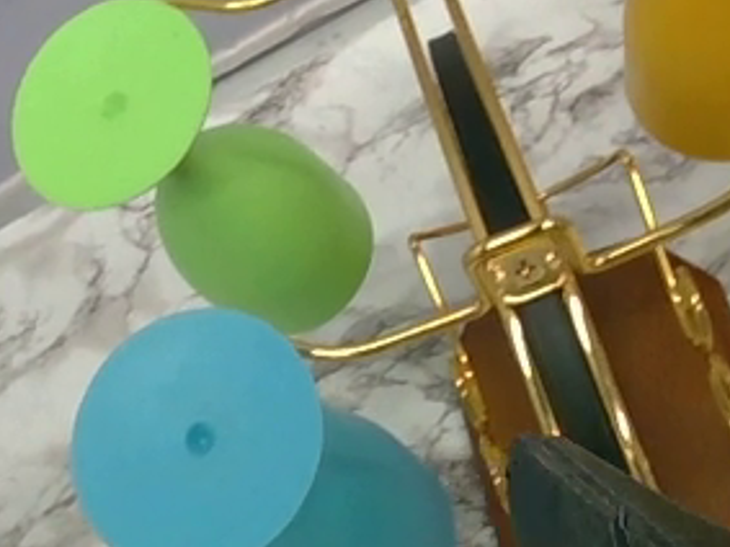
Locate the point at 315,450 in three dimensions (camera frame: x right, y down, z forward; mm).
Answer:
(-13, 46, 262)

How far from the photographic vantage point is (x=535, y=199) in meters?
0.249

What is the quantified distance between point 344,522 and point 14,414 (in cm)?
36.8

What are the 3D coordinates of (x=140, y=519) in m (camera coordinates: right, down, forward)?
(-0.061, 0.067, 0.267)

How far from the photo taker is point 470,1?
2.103 feet

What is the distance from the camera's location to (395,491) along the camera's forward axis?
0.355 metres

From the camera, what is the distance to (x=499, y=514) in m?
0.501

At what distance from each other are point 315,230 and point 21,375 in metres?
0.312

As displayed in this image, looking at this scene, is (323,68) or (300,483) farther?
(323,68)

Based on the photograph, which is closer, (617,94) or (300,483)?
(300,483)

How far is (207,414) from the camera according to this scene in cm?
27.7

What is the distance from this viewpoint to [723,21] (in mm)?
363

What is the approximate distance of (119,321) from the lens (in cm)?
63.1

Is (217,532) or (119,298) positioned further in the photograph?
(119,298)

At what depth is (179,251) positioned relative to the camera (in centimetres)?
40.6

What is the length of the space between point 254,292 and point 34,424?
0.273m

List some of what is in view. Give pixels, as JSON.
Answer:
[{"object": "green glass", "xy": [187, 179]}, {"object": "blue glass", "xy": [241, 476]}]

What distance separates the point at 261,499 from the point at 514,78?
0.404 m
